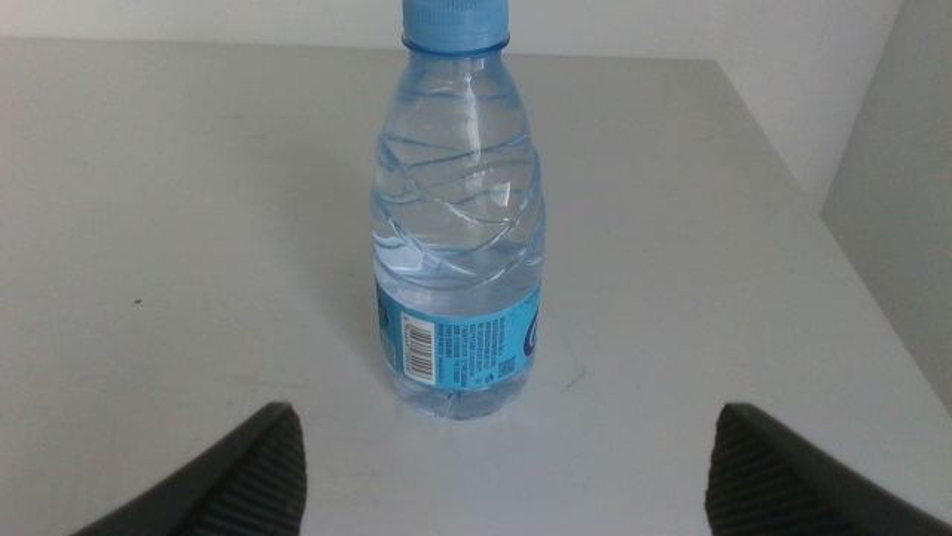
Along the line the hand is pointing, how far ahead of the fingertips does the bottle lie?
11.2 cm
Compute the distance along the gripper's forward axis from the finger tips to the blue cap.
10.4 cm
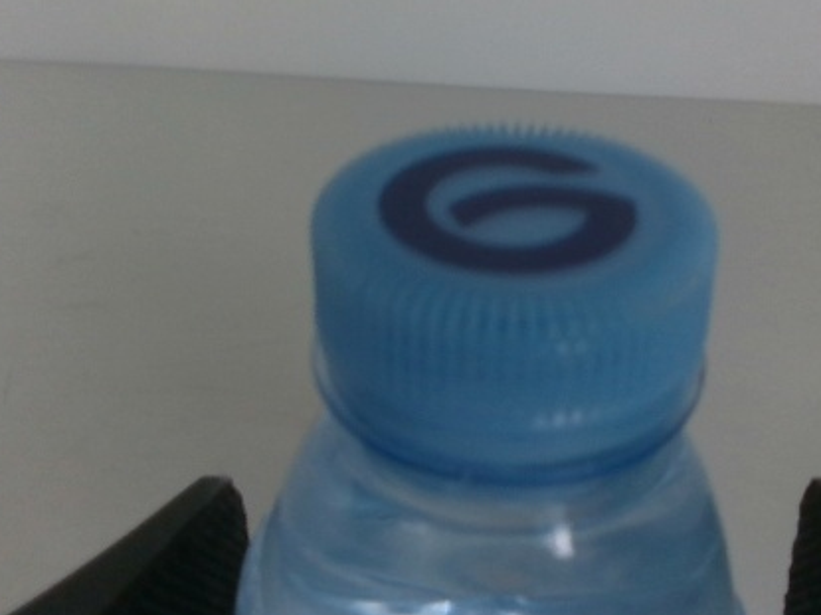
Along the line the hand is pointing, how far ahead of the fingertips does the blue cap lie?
24.3 cm
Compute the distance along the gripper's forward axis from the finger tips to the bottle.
11.1 cm
